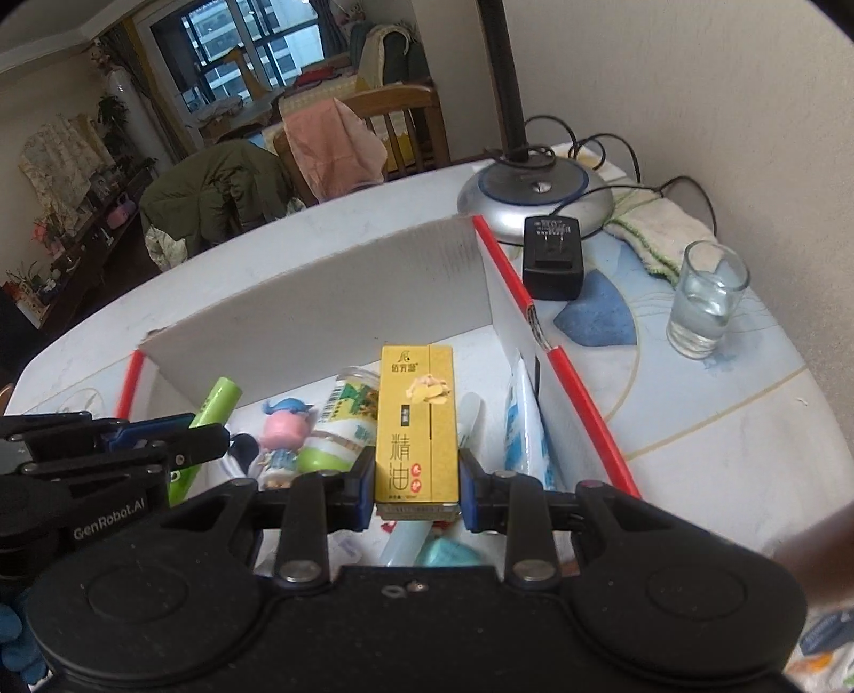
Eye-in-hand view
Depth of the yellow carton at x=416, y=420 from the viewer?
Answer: 14.0 cm
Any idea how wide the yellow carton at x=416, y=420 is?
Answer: 2.8 cm
